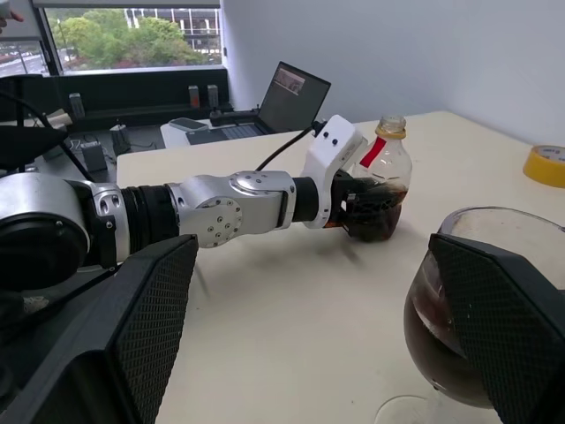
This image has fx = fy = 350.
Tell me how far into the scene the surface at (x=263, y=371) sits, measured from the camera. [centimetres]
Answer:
28.9 centimetres
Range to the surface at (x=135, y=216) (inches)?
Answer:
11.1 inches
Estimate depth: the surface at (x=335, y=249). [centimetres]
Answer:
41.6 centimetres
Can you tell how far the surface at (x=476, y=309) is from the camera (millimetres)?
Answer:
82 millimetres
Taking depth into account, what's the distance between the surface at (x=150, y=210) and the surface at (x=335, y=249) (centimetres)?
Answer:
22.2 centimetres
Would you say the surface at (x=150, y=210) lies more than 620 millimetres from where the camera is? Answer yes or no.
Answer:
no
